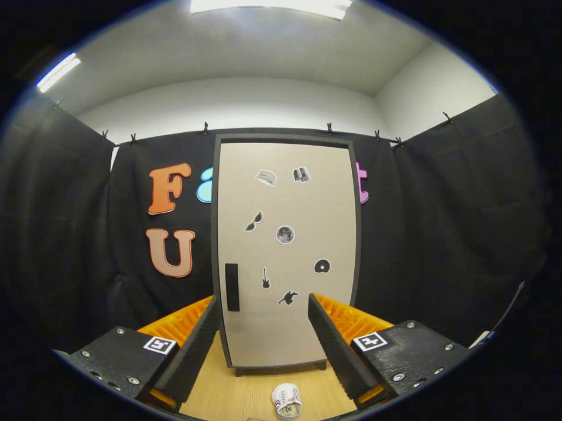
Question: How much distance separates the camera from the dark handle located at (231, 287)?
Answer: around 403 mm

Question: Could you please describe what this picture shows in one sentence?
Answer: A wide-angle view past two gripper fingers shows a closed pale cabinet door in a dark frame, standing on a wooden surface in front of dark curtains with colourful letters on them.

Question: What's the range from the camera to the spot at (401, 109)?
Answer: around 1424 mm

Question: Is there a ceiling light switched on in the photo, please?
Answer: Yes, there is a lit ceiling light.

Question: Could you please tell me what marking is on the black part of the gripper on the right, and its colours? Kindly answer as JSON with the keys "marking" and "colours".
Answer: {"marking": "square printed tag", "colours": ["black", "white"]}

